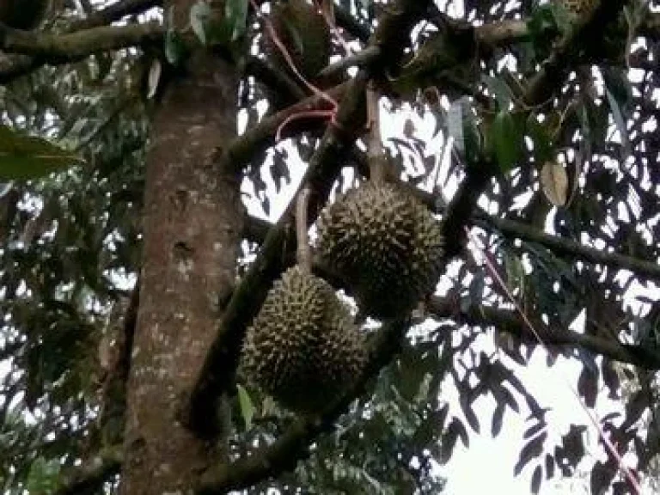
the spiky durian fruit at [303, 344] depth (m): 2.79
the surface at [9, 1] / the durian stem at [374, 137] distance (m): 1.07
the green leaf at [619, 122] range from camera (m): 2.84
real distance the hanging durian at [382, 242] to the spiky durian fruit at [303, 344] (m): 0.19
